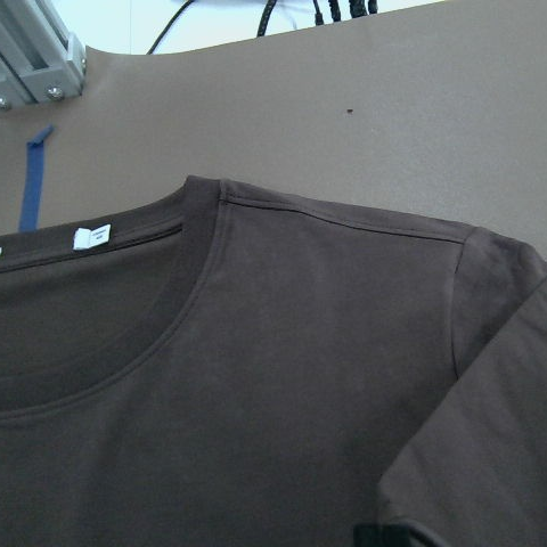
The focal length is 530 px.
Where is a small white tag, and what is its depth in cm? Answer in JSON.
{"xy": [86, 238], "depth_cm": 28.0}
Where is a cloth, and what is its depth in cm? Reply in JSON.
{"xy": [278, 369], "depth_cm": 23.9}
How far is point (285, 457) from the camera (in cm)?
22.1
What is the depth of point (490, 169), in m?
0.28
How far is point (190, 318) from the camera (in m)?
0.25
